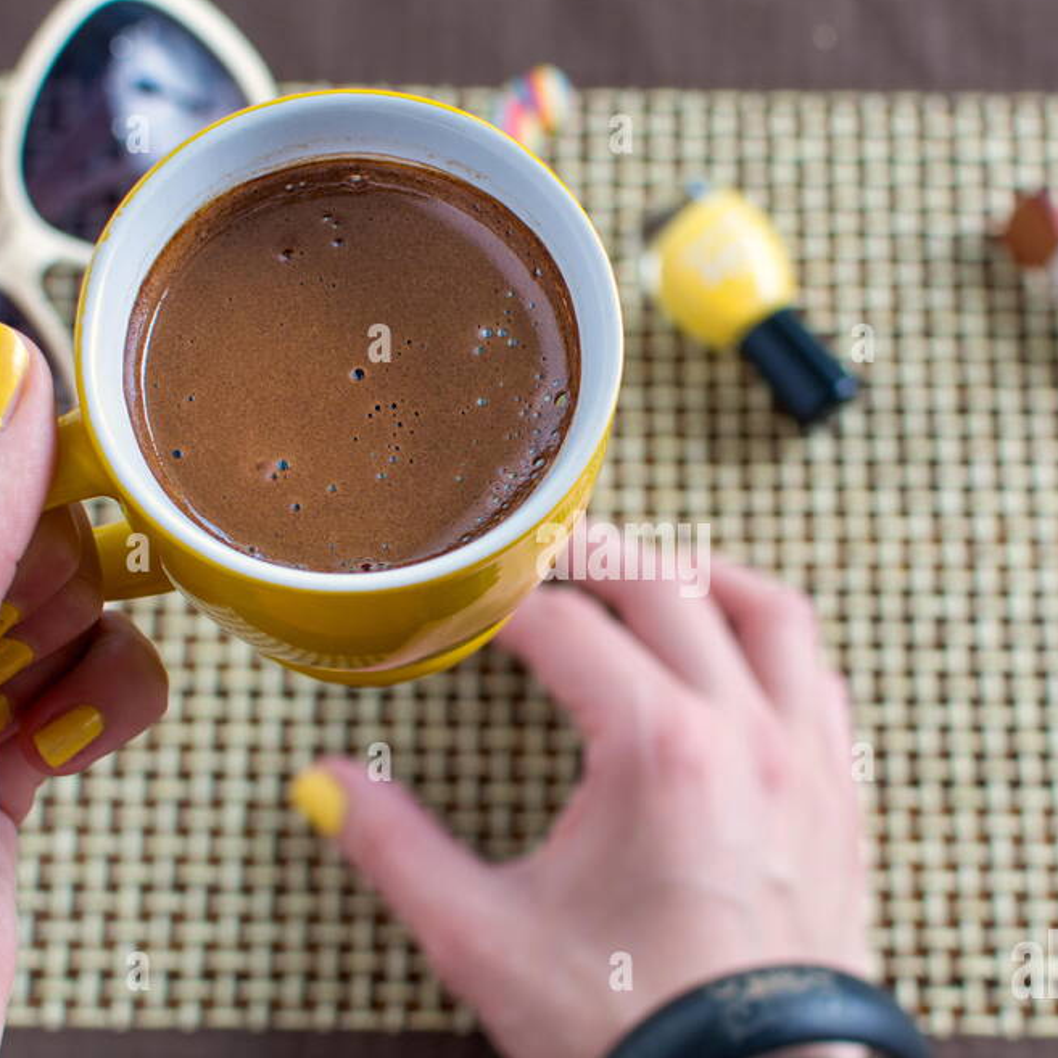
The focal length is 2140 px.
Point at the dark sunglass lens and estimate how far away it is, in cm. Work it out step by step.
Location: (118, 111)
Opposite edges: (36, 210), (185, 28)
Size in pixels = √((185 − 36)² + (210 − 28)²) = 235 px
Actual size ≈ 5.1 cm
Depth = focal length × actual size / size in pixels = 2140 × 5.1 / 235 = 46.4 cm
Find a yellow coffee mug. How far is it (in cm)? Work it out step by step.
Location: (287, 593)
Opposite edges: (308, 673), (363, 90)
Size in pixels = √((363 − 308)² + (673 − 90)²) = 586 px
Actual size ≈ 8.6 cm
Depth = focal length × actual size / size in pixels = 2140 × 8.6 / 586 = 31.4 cm
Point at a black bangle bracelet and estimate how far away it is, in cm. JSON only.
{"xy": [743, 1037], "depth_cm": 41.4}
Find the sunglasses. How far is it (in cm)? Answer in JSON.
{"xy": [42, 187], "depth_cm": 46.5}
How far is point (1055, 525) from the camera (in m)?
0.478
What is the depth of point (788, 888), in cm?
45.3
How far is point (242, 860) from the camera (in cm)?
46.1
